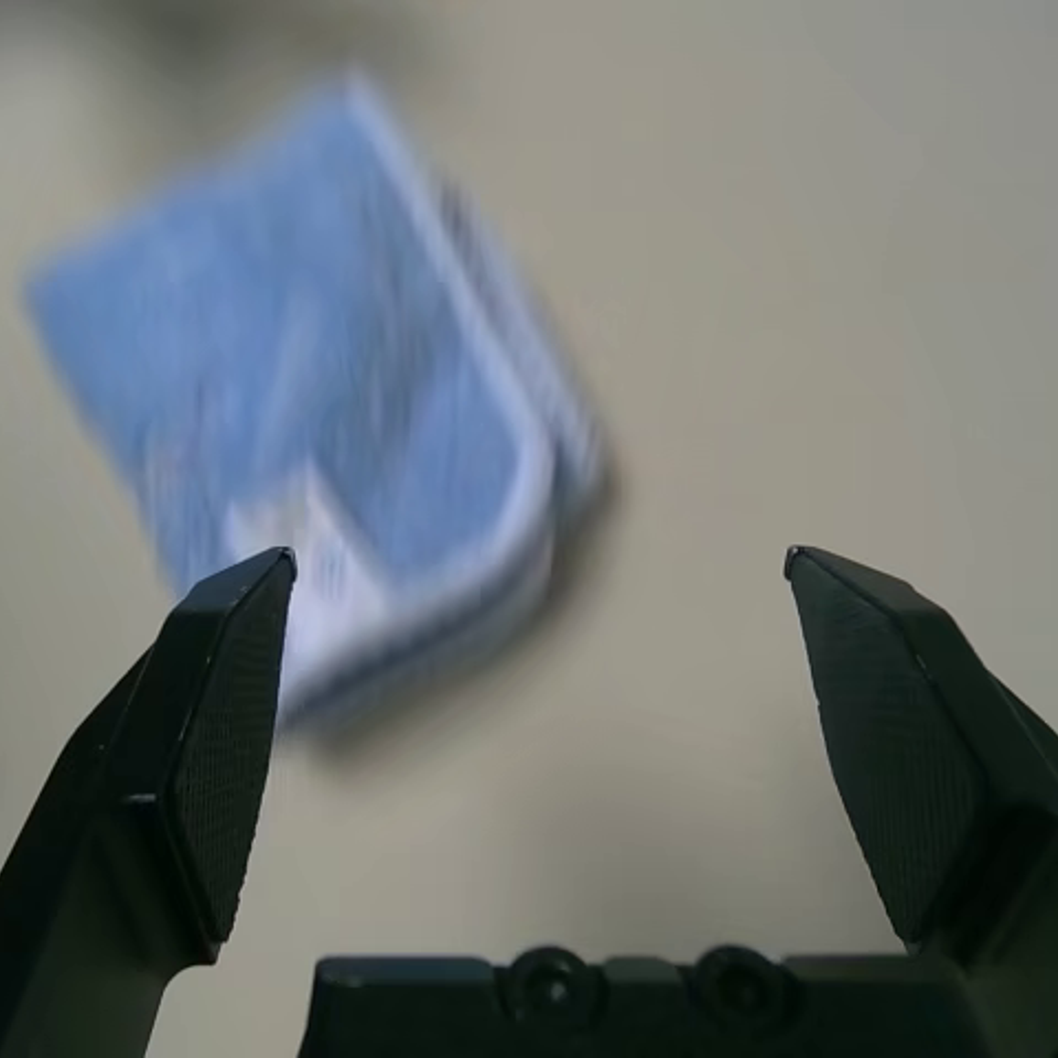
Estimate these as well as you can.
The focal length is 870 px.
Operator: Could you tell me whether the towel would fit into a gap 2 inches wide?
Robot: No
